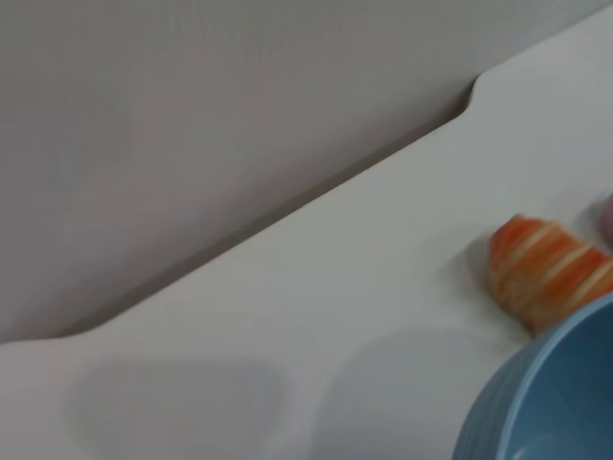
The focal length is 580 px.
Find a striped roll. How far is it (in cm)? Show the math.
Pixel: (551, 271)
Edge pixels: (519, 320), (569, 234)
Apparent size = √((569 − 519)² + (320 − 234)²) = 99 px
True size ≈ 5.6 cm
Depth = focal length × true size ÷ apparent size = 580 × 5.6 ÷ 99 = 32.8 cm
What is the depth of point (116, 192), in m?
0.292
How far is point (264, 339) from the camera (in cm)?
31.4
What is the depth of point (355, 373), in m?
0.307
